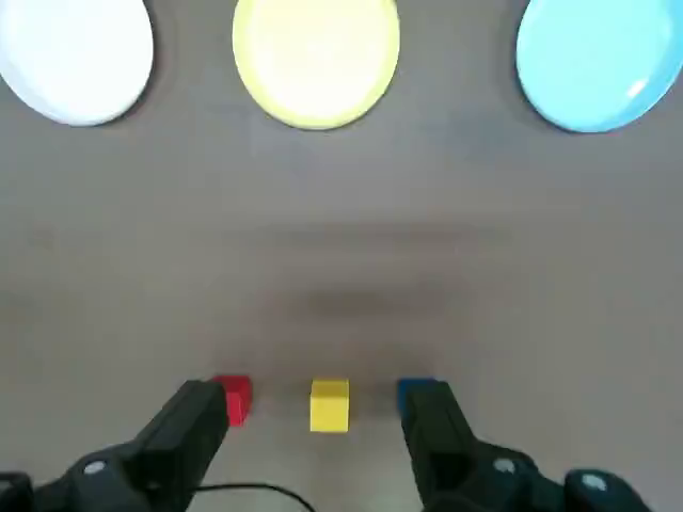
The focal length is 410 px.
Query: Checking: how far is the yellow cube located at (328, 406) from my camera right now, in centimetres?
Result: ~52.4 centimetres.
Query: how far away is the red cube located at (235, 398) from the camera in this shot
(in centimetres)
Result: ~52.0 centimetres.
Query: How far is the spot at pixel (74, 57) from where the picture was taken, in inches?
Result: ~18.4 inches.
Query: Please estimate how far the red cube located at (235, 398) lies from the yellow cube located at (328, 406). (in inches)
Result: ~4.6 inches.
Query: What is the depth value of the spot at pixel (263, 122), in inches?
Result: ~19.2 inches.
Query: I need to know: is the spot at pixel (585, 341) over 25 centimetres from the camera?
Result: Yes.
